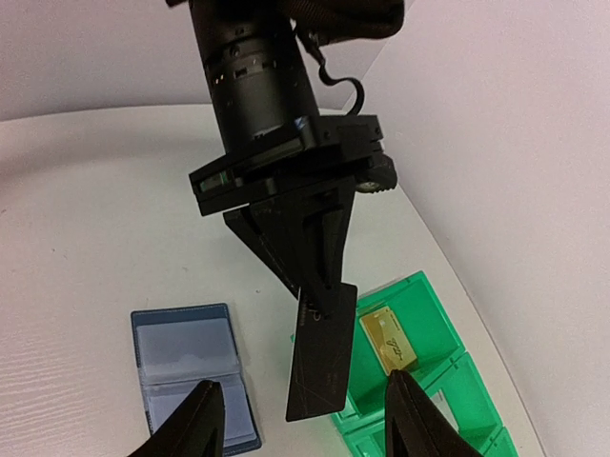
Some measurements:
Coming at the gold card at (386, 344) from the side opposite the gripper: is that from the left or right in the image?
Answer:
right
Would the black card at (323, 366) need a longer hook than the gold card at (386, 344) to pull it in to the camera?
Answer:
no
